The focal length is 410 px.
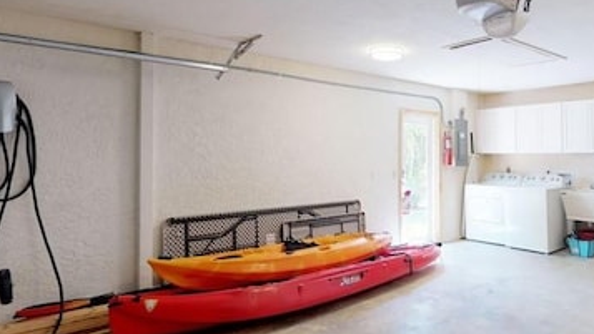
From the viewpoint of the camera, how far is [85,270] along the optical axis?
153 inches

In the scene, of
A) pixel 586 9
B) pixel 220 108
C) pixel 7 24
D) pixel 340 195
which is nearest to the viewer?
pixel 586 9

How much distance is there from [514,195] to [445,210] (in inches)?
42.8

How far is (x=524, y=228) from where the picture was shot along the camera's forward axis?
17.8 feet

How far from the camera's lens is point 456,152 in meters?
5.10

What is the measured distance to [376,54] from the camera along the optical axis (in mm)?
4099

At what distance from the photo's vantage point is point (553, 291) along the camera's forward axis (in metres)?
3.78

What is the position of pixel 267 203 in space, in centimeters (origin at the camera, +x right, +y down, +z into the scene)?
(-27, 39, 473)

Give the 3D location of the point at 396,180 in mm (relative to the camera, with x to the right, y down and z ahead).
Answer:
(1450, 184, 5708)

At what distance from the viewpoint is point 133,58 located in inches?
151

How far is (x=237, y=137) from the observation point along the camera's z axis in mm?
4530

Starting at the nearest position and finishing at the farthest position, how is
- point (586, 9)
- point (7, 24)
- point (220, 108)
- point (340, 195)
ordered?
point (586, 9) < point (7, 24) < point (220, 108) < point (340, 195)

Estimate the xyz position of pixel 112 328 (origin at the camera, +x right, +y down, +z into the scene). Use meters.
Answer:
(-1.20, 1.10, 3.24)

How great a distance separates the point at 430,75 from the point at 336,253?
9.01 feet

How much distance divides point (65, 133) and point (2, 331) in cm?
147

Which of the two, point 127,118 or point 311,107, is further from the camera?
point 311,107

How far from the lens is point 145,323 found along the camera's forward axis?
329 centimetres

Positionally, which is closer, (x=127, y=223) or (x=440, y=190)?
(x=127, y=223)

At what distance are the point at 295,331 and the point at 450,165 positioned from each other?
11.6 feet

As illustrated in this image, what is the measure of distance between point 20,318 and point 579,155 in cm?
655

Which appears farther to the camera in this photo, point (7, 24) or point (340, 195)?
point (340, 195)

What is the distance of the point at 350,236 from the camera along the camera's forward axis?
4.69m

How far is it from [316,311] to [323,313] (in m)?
0.08
